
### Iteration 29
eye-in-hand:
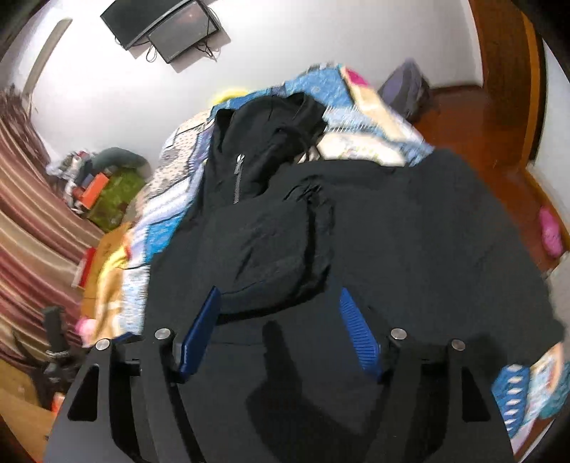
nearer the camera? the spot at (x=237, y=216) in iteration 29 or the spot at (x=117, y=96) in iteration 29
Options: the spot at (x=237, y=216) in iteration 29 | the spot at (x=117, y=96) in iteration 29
the spot at (x=237, y=216) in iteration 29

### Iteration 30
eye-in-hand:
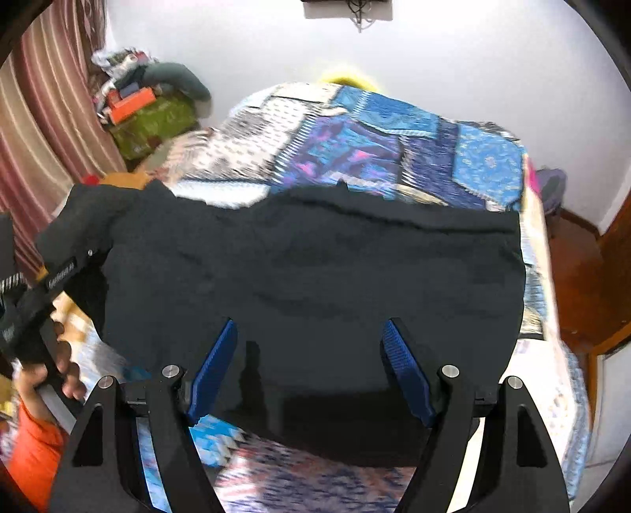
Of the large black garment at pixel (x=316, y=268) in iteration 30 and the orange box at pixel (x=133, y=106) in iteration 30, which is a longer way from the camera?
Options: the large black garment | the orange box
the orange box
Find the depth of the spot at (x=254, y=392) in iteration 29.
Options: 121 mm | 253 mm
121 mm
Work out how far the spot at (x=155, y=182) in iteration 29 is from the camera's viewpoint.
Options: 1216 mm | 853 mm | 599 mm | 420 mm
599 mm
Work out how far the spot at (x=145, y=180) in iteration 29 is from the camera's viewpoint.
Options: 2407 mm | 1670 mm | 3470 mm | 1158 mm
1670 mm
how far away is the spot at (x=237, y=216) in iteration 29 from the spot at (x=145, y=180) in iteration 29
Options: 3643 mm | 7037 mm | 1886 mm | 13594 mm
1886 mm
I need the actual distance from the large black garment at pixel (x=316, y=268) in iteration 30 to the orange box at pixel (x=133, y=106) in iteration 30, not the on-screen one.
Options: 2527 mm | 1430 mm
1430 mm
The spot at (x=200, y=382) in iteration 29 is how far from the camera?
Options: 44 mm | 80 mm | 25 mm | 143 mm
143 mm
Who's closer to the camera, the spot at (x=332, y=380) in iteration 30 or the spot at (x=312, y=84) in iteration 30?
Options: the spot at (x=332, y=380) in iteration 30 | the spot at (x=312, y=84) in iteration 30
the spot at (x=332, y=380) in iteration 30
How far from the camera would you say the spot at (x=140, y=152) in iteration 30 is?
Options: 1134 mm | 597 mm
1134 mm
